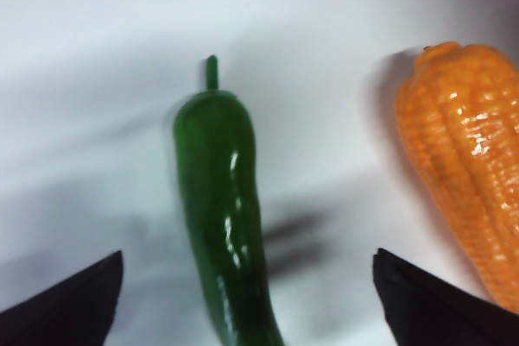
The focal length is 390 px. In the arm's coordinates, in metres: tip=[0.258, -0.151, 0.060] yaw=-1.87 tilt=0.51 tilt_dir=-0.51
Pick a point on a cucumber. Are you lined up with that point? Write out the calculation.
Cucumber: pixel (226, 227)
Where the gripper would land: (245, 261)
Offset right in the picture ≈ -0.007 m
Offset up in the picture ≈ 0.012 m
Picture right, in the arm's axes = (cos(yaw), sin(yaw)) = (cos(-1.87), sin(-1.87)) = (-0.295, -0.956)
Picture up, in the arm's axes = (-sin(yaw), cos(yaw)) = (0.956, -0.295)
Move = offset right × picture right + offset up × picture up = -0.007 × (-0.295, -0.956) + 0.012 × (0.956, -0.295) = (0.014, 0.003) m
New position = tip + move = (0.258, -0.151) + (0.014, 0.003) = (0.272, -0.148) m
Distance to move = √(0.014² + 0.003²) = 0.014 m
Lined up (within 0.02 m)? 0.014 < 0.02, so yes
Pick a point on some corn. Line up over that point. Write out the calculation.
Corn: pixel (467, 158)
Where the gripper would land: (245, 261)
Offset right in the picture ≈ 0.081 m
Offset up in the picture ≈ 0.037 m
Picture right, in the arm's axes = (cos(yaw), sin(yaw)) = (cos(-1.87), sin(-1.87)) = (-0.295, -0.956)
Picture up, in the arm's axes = (-sin(yaw), cos(yaw)) = (0.956, -0.295)
Move = offset right × picture right + offset up × picture up = 0.081 × (-0.295, -0.956) + 0.037 × (0.956, -0.295) = (0.011, -0.088) m
New position = tip + move = (0.258, -0.151) + (0.011, -0.088) = (0.269, -0.239) m
Distance to move = √(0.011² + (-0.088)²) = 0.089 m
Lined up already (within 0.02 m)? 0.089 ≥ 0.02, so no
